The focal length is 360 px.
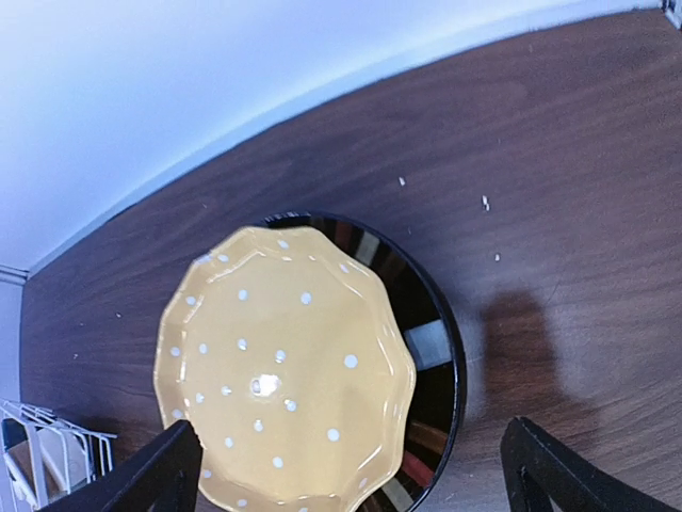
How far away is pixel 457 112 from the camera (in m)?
0.235

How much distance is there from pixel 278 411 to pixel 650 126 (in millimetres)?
309

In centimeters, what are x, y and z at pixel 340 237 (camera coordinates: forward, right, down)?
(22.4, -0.3, -1.0)

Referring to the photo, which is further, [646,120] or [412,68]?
[412,68]

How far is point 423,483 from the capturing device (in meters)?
0.161

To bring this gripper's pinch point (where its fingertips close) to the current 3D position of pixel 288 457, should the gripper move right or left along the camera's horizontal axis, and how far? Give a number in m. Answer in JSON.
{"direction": "left", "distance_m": 0.037}

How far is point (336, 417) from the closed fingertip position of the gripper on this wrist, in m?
0.108

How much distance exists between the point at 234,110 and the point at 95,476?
416mm

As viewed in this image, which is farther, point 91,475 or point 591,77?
point 91,475

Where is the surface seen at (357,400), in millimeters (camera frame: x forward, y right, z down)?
(190, 6, 82)

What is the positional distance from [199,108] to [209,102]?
12 mm

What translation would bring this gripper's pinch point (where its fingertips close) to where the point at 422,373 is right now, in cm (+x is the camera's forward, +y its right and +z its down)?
(9.1, 3.9, 0.9)

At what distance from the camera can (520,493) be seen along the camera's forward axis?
77mm

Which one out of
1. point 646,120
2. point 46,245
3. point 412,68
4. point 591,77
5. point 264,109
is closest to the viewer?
point 646,120

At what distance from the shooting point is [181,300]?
0.817ft

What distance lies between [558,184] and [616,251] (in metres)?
0.055

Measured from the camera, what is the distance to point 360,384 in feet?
0.630

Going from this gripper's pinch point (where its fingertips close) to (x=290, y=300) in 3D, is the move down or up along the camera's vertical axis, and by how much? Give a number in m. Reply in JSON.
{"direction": "up", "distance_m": 0.026}

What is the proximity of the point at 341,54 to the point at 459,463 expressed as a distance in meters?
0.316

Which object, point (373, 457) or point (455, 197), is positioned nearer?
point (373, 457)

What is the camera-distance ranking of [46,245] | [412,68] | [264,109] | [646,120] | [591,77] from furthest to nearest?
[46,245] > [264,109] > [412,68] > [591,77] > [646,120]

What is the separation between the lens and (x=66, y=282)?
1.471ft

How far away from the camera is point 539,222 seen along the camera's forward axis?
0.196 m

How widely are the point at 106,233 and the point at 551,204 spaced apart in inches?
19.51

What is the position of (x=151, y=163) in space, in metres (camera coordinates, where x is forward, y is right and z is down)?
(0.370, -0.225, -0.104)

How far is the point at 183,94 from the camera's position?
289 mm

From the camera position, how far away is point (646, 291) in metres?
0.157
